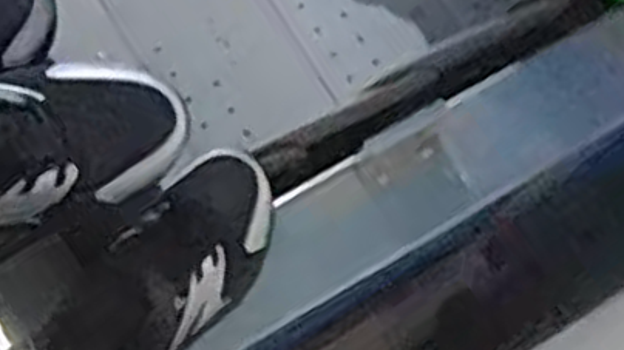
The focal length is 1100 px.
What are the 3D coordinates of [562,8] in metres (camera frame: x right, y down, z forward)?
(0.198, -0.132, 0.880)

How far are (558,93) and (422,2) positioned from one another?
14.3cm

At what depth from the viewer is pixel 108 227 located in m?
0.727

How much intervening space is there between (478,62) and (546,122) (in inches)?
2.74

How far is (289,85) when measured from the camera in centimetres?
89.0

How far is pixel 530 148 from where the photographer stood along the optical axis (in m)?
0.849

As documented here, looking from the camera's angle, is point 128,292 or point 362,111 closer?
point 128,292

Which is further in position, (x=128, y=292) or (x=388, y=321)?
(x=388, y=321)

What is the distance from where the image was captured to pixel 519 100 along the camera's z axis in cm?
86.3

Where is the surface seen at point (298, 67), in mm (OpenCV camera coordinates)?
(-11, -88, 897)

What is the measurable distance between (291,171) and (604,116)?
0.812 feet

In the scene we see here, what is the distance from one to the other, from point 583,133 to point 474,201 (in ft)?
0.356

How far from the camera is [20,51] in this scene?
0.794 m

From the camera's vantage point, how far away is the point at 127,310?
0.690m

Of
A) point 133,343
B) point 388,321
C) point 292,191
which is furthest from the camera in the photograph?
point 388,321

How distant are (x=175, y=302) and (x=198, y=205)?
0.241 ft

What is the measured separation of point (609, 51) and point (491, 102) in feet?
0.343

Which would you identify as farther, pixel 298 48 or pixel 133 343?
pixel 298 48

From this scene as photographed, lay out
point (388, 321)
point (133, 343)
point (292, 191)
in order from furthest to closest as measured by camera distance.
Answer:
point (388, 321)
point (292, 191)
point (133, 343)

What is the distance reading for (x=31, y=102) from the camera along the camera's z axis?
2.116 ft

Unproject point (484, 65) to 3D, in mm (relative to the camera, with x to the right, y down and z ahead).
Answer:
(134, -86, 867)

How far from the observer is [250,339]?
2.586 feet

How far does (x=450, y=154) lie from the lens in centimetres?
83.5
